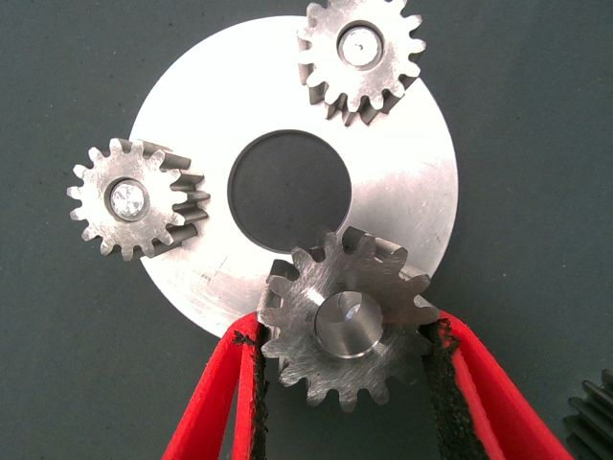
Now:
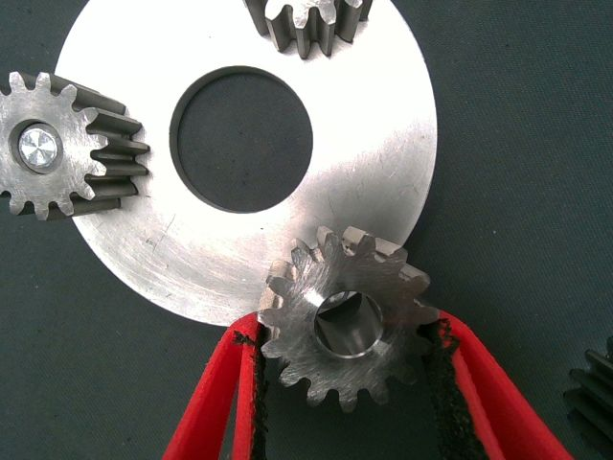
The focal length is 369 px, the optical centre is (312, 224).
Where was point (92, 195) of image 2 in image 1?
[171, 241]
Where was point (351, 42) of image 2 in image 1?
[387, 113]
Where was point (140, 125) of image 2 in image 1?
[202, 176]
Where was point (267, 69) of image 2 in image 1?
[314, 132]
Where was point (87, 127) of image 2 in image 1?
[171, 185]
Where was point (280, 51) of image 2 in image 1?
[326, 118]
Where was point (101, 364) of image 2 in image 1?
[151, 382]
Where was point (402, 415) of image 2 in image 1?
[418, 435]
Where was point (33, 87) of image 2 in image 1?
[128, 151]
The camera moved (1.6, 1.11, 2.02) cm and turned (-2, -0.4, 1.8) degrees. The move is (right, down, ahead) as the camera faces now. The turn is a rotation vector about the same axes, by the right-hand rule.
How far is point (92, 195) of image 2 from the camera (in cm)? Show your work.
Match in image 1: (171, 241)
Lens distortion: small
Corrected for the turn = (171, 241) rotated by (2, 0.4, -1.8) degrees = (175, 232)
Parallax in x = 175 - 92 = 83 px
Pixels from centre = 175 - 312 = -137 px
Depth = (focal length · move right - pixels from centre · move ahead) / parallax = (369 · 1.6 - (-137) · 2.02) / 83 = (590.4 - (-276.74)) / 83 = 867.14 / 83 = 10.4 cm
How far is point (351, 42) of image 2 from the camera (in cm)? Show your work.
Match in image 1: (387, 113)
Lens distortion: small
Corrected for the turn = (387, 113) rotated by (2, 0.4, -1.8) degrees = (387, 96)
Parallax in y = 96 - 42 = 54 px
Pixels from centre = 96 - 224 = -128 px
Depth = (focal length · move down - pixels from centre · move ahead) / parallax = (369 · 1.11 - (-128) · 2.02) / 54 = (409.59 - (-258.56)) / 54 = 668.15 / 54 = 12.4 cm
